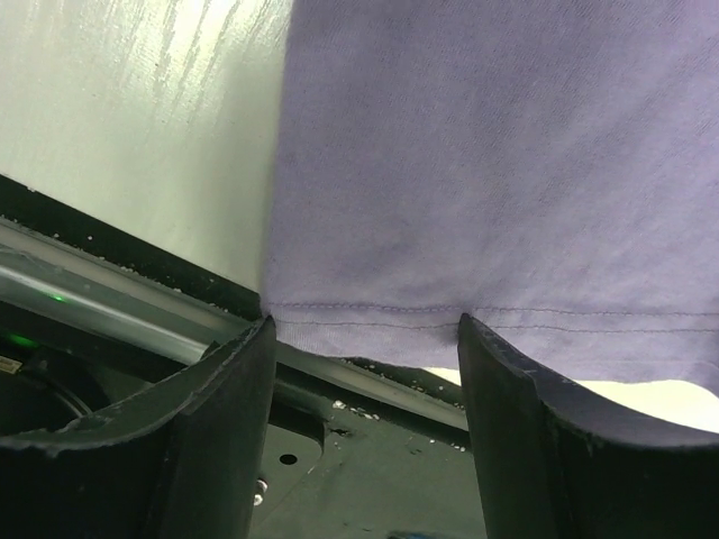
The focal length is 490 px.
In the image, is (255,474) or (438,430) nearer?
(255,474)

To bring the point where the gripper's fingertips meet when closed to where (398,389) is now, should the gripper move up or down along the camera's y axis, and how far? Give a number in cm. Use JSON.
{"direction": "down", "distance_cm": 2.4}

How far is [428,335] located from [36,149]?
11.6cm

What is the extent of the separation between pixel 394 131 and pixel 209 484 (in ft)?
0.278

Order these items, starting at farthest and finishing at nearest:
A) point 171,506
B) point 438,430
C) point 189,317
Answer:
1. point 438,430
2. point 189,317
3. point 171,506

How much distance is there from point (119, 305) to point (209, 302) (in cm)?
2.6

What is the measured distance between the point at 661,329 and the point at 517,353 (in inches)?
2.91

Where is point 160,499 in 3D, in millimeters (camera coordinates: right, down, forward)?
(-27, 32, 67)

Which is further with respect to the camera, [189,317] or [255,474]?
[189,317]

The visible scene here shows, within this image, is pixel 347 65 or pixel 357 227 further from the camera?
pixel 357 227

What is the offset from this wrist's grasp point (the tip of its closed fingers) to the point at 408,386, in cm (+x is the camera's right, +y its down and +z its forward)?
(1.5, 2.3, 2.4)

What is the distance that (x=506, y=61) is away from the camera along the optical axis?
0.352 ft

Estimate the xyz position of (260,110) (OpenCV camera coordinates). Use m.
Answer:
(-0.023, -0.037, 0.114)

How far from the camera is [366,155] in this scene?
120 millimetres

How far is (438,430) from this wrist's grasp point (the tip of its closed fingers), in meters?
0.060

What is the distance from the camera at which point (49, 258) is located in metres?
0.141

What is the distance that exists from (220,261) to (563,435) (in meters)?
0.100

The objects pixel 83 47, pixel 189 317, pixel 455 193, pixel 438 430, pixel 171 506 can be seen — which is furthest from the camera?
pixel 438 430

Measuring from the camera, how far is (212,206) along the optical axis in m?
0.128

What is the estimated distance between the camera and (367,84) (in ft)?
0.360

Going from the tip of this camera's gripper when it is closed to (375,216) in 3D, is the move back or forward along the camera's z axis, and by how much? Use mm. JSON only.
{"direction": "back", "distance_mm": 20}

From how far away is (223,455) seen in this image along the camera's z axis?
0.310ft

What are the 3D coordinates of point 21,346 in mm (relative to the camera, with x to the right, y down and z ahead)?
(-97, 22, 141)

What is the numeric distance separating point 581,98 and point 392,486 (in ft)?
0.523

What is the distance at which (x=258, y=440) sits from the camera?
0.410 ft

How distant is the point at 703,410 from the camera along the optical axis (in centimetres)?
18.2

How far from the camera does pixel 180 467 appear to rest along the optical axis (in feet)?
0.243
